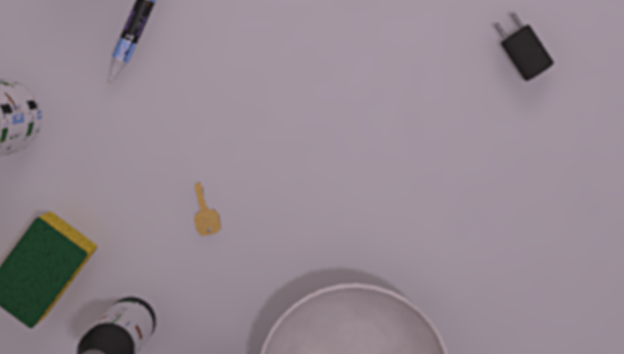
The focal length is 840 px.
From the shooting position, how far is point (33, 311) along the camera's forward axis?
85.5 centimetres

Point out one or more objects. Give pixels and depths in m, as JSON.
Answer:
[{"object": "plug", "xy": [526, 50], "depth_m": 0.810}, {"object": "sponge", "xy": [39, 269], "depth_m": 0.849}, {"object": "key", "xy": [206, 215], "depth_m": 0.869}]

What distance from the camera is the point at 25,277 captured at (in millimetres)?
851

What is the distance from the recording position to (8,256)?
0.848 meters

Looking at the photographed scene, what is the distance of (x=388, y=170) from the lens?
2.811 ft

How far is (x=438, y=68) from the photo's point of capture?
33.05 inches

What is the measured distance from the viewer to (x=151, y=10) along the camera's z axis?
835 mm
